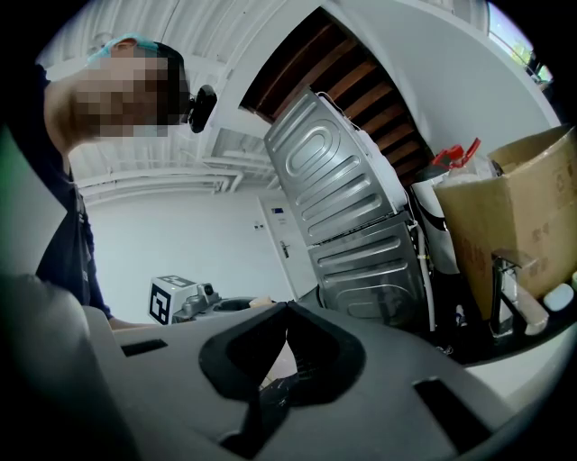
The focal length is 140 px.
Find the distance between the surface at (280,203) and the surface at (397,292). No need to be exact.

About 9 ft.

Find the distance between the surface at (366,130) and the surface at (277,231). No need to be exact.

About 7 ft.

Find the distance between the surface at (234,209) and the surface at (331,127). No need to be exact.

About 6 ft.

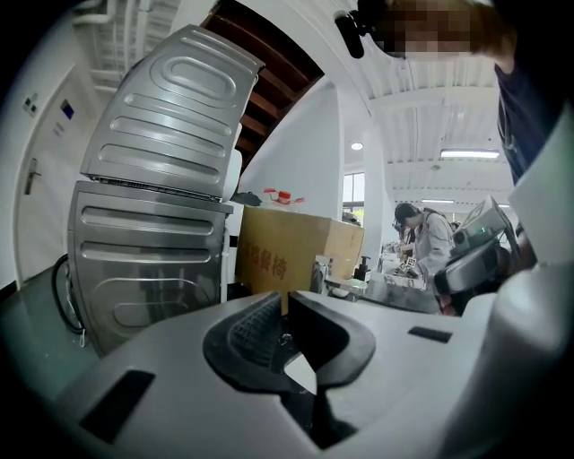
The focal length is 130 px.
Find the distance between the surface at (365,136) and the surface at (233,243). No need to be exact.

About 7 ft.

Find the distance between the surface at (405,290) and the surface at (245,164). No need to be exact.

About 7 ft.

Find the distance between the surface at (269,105) and the surface at (337,142). No need to be exact.

About 3 ft.

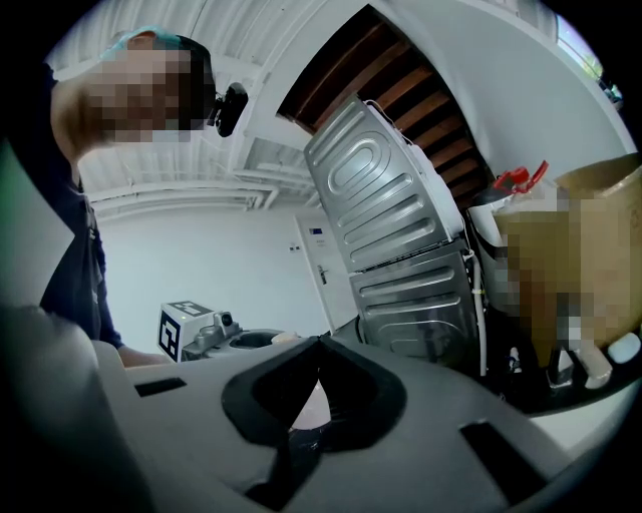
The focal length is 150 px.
Find the distance between the surface at (310,187) and the surface at (212,278). No need to be exact.

About 7 ft.

Find the distance between the surface at (408,219) and the surface at (288,288). No need to be exact.

About 6 ft.

Find the distance between the surface at (217,211) and the surface at (363,179). No need to be exact.

About 7 ft.

